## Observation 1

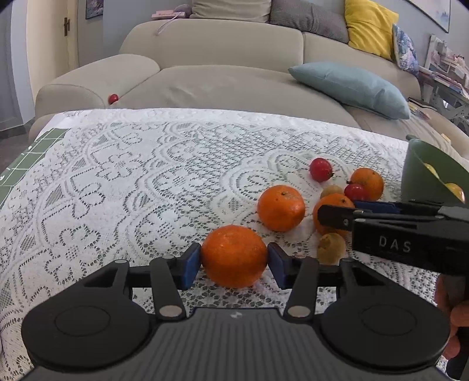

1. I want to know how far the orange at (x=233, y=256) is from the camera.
131 mm
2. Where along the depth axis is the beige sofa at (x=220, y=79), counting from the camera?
609 mm
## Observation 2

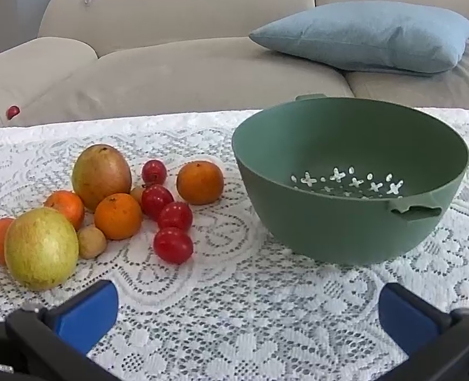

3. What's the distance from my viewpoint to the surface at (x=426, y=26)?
684 mm
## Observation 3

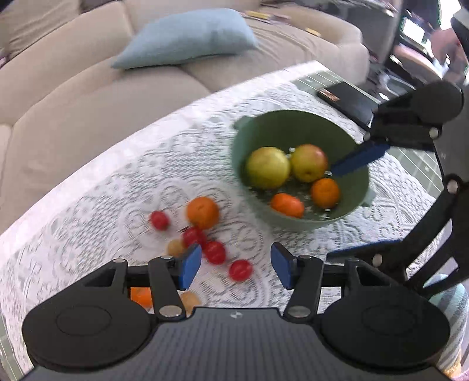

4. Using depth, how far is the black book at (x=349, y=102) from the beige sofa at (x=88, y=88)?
776 mm
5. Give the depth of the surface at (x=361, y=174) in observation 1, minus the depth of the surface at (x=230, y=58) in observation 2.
-631 mm
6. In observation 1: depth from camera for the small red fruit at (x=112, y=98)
522 mm
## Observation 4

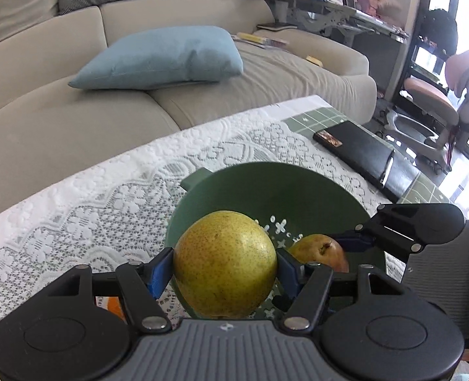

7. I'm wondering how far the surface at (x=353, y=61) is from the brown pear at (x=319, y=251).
1086 mm
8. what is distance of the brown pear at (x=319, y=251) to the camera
164 mm
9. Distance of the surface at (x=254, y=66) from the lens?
702 mm
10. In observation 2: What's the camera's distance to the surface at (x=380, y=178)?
400 mm
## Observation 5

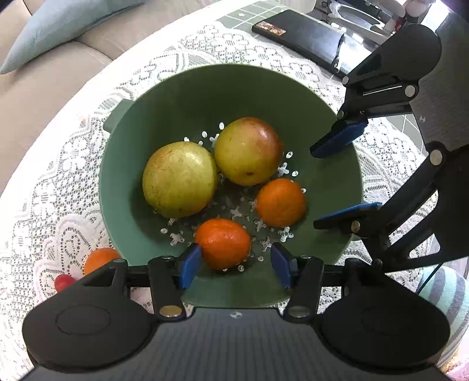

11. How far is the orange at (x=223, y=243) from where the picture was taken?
163 mm
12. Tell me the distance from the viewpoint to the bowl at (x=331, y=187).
176 mm
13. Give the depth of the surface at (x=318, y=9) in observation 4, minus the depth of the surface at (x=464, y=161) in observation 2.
777 mm
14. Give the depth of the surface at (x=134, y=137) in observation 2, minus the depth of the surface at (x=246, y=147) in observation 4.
159 mm
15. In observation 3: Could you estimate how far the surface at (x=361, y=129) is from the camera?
425 mm
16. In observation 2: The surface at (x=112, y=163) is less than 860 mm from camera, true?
yes
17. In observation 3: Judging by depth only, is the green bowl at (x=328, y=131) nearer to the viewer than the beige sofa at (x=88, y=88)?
yes
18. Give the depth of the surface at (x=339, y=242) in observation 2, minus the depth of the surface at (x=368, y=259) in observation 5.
61 mm
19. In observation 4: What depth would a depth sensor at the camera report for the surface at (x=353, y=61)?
901 mm
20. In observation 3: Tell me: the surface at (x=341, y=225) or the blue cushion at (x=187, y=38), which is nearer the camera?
the surface at (x=341, y=225)
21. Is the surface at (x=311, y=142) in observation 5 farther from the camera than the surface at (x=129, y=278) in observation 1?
yes
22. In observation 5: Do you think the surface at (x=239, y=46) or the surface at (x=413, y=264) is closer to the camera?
the surface at (x=413, y=264)
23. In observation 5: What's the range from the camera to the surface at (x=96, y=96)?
253 mm
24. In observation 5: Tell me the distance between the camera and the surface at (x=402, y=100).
83 mm
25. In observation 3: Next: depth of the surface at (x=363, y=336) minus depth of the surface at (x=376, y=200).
-289 mm
